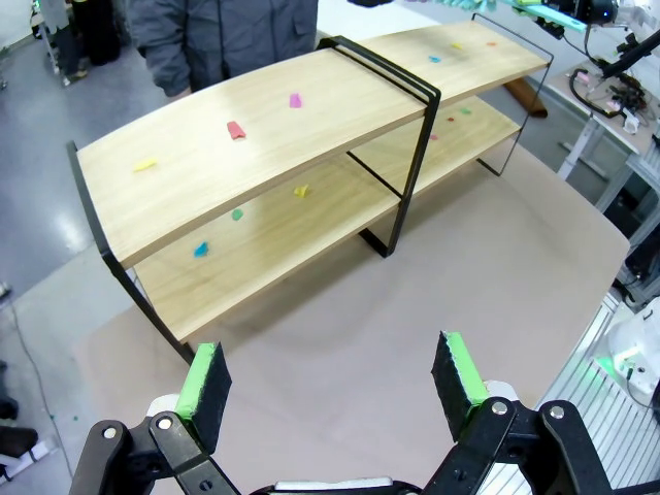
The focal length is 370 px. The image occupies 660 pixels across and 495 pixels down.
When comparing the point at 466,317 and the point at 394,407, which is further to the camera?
the point at 466,317

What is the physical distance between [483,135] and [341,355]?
1.699ft

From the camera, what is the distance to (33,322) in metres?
1.400

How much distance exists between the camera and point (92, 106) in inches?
94.94

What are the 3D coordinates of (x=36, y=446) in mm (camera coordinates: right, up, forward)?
(-1242, -817, 1073)

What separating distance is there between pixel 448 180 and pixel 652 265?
1702mm

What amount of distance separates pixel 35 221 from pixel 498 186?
237.6 cm

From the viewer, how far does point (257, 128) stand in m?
0.389

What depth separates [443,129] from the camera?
0.708 metres

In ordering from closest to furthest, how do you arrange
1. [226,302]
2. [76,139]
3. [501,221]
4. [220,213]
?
[220,213] < [226,302] < [501,221] < [76,139]

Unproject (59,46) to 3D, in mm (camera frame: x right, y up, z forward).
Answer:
(-2386, 1818, 2308)

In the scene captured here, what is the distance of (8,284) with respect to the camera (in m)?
1.517

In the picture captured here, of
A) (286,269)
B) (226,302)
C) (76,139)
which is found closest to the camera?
(226,302)

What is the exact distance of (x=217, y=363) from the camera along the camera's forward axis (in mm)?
124

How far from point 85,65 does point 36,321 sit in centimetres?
263.8

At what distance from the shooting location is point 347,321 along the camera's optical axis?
0.639 metres

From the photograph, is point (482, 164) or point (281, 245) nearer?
point (281, 245)

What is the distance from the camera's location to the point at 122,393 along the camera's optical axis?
53.3 cm

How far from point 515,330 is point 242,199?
56.1 centimetres

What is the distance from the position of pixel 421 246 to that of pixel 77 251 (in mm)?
1788

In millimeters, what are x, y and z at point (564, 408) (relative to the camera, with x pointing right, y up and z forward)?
(68, -45, 87)

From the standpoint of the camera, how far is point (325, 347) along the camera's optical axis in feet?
2.002

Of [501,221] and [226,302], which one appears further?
[501,221]
